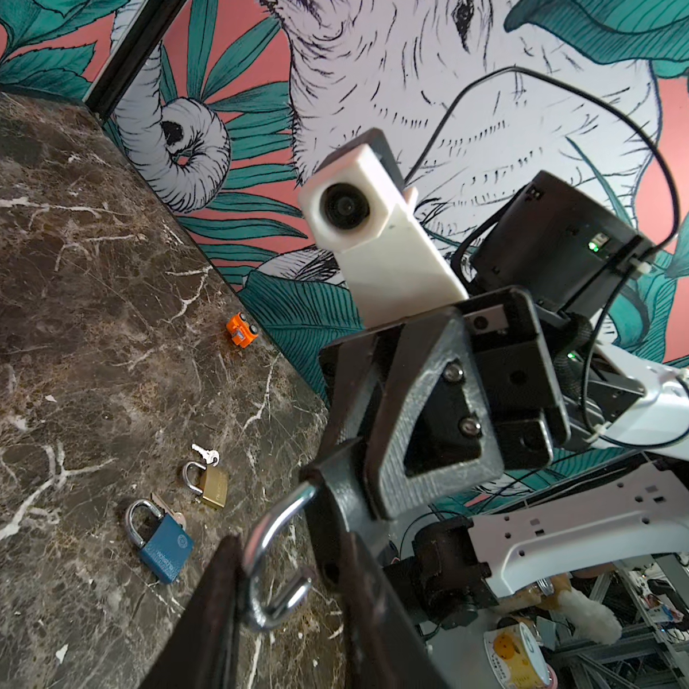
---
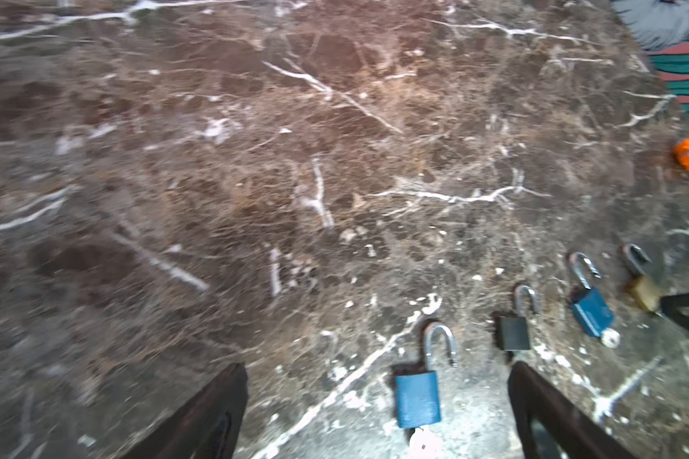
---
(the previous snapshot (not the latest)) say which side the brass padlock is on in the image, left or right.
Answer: Left
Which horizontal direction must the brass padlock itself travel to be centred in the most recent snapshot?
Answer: Left
